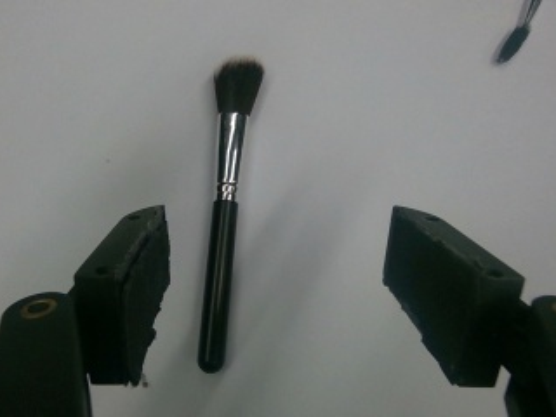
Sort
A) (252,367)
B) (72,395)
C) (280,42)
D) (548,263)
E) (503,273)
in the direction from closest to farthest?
(72,395) → (503,273) → (252,367) → (548,263) → (280,42)

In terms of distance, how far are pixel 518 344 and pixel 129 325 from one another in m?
0.071

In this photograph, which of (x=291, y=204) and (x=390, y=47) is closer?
(x=291, y=204)

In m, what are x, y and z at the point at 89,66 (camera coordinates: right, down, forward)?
(-0.105, -0.079, 0.199)

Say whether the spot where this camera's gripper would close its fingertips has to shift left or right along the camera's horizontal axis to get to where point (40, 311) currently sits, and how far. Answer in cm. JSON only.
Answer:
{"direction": "left", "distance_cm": 4.2}

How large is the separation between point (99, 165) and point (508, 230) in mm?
202

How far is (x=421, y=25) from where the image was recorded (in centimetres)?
21.6

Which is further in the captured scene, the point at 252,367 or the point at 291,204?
the point at 291,204

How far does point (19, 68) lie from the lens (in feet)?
0.648

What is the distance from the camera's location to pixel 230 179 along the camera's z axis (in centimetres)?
18.0

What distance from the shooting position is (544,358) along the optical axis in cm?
6.0

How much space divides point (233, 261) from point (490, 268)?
0.116m

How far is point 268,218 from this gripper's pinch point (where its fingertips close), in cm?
6.9

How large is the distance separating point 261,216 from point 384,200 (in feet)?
0.198

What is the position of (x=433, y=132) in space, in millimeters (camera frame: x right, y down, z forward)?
(78, -38, 199)

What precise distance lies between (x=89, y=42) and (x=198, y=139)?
0.090 metres

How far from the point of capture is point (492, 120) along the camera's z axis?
0.203 metres

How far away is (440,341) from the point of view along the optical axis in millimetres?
81

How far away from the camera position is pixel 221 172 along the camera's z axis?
0.591 feet

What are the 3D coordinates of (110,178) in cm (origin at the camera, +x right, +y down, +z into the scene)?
(-8.5, -1.5, 18.3)

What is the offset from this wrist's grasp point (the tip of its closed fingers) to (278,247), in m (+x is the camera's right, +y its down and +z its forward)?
(0.000, 0.012, 0.066)

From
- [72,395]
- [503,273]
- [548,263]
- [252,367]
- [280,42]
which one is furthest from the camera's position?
[280,42]

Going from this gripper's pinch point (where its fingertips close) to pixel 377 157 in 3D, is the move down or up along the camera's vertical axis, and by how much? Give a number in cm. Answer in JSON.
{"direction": "up", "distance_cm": 3.2}

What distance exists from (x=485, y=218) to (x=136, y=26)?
21.1cm

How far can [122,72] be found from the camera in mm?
199

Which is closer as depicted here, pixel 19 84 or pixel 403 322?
pixel 403 322

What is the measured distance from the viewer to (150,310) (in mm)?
83
